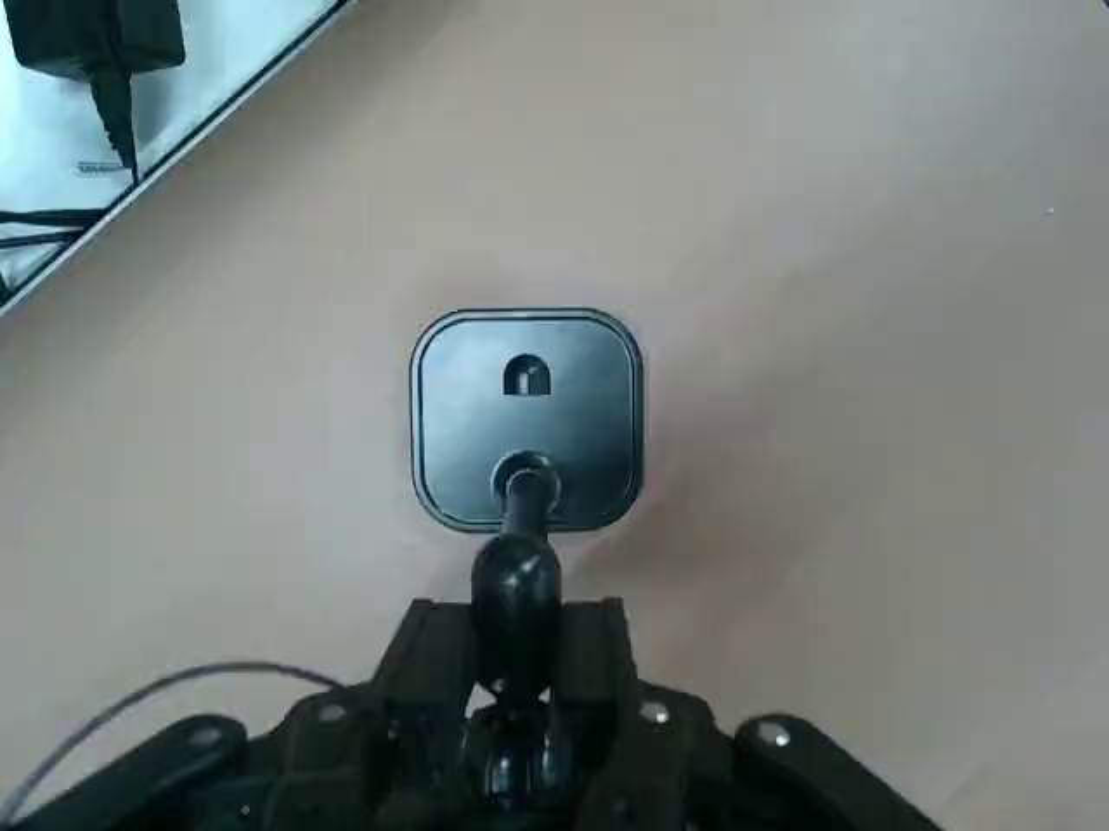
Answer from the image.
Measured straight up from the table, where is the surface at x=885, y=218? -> approx. 0.0 centimeters
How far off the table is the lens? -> approx. 37.9 centimeters
